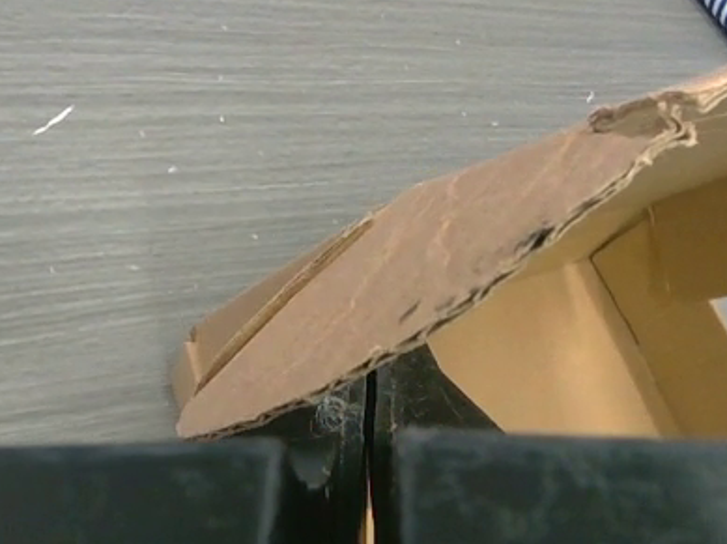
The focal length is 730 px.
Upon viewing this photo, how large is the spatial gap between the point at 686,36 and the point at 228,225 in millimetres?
409

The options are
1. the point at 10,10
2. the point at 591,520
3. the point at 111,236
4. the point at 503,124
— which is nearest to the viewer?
the point at 591,520

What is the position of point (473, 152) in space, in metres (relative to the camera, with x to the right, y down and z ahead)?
(0.067, -0.073, 0.443)

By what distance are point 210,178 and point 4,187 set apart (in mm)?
96

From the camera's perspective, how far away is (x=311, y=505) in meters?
0.046

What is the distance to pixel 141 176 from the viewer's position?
14.36 inches

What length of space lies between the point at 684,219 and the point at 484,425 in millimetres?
286

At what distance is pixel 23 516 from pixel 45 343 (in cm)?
31.1

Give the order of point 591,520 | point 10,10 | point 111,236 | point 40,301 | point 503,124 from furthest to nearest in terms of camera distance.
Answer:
point 503,124, point 10,10, point 111,236, point 40,301, point 591,520

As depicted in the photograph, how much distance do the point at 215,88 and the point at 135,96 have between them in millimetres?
43

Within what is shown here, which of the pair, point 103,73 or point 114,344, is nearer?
point 114,344

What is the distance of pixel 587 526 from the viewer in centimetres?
3.3

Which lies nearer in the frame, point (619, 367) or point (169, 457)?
point (169, 457)

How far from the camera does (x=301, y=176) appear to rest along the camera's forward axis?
39.6 centimetres

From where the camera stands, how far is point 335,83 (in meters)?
0.428

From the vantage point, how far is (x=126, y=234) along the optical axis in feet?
1.152

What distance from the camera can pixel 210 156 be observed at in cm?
38.2

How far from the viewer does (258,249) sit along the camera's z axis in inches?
14.60

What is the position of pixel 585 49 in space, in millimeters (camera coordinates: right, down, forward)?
(160, -160, 515)

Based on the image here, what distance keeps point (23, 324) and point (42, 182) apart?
0.070m

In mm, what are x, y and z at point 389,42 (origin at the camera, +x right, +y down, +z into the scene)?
(16, -145, 455)

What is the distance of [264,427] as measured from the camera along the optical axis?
9.0cm

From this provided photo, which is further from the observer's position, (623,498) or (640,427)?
(640,427)
